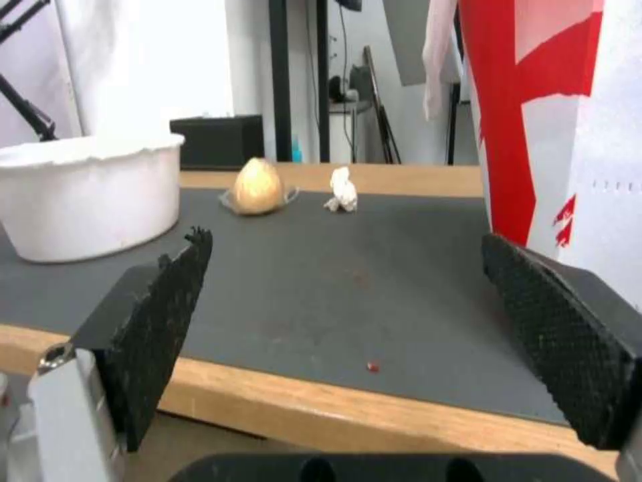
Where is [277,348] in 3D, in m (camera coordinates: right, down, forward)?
(-0.035, 0.067, 0.262)

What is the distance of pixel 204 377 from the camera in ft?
0.799

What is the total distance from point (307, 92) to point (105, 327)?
152.1 cm

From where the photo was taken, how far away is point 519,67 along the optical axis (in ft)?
0.689

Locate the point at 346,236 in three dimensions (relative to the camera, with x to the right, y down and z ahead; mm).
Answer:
(33, 0, 437)

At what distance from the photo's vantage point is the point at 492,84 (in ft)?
0.772

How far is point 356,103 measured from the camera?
203.9 cm

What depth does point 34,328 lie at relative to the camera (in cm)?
30.8

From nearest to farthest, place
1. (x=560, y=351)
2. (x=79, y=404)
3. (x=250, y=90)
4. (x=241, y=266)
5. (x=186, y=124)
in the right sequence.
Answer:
1. (x=79, y=404)
2. (x=560, y=351)
3. (x=241, y=266)
4. (x=186, y=124)
5. (x=250, y=90)

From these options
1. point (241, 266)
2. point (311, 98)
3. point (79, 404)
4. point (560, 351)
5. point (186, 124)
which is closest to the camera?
point (79, 404)

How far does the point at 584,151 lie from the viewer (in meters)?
0.183

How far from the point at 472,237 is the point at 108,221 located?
0.442 metres

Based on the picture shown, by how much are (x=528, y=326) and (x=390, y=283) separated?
0.234m

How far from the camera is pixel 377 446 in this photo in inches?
7.86

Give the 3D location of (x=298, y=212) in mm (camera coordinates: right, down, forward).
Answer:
(-36, -29, 521)

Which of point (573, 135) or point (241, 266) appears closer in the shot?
point (573, 135)

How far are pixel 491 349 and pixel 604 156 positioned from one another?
119 millimetres

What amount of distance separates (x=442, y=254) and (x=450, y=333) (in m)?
0.130

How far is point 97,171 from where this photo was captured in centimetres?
35.6

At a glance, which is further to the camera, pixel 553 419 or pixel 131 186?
pixel 131 186

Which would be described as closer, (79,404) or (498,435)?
(79,404)

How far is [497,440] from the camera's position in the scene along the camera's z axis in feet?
0.607

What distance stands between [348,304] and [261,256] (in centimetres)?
13.8
